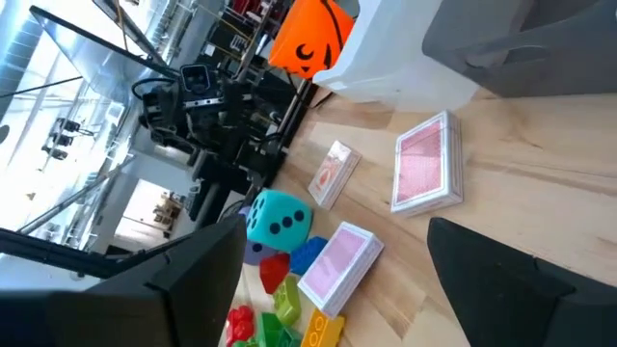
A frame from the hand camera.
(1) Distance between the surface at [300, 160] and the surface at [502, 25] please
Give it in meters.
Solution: My estimate is 0.429 m.
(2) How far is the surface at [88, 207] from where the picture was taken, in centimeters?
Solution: Approximately 419.8 cm.
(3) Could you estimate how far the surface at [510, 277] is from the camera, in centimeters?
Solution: Its depth is about 6.8 cm.
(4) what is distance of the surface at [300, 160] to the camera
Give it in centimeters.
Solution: Somewhere near 64.8 cm.
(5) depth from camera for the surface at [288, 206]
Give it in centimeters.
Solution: Around 47.2 cm.
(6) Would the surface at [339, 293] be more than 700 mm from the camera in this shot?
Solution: no
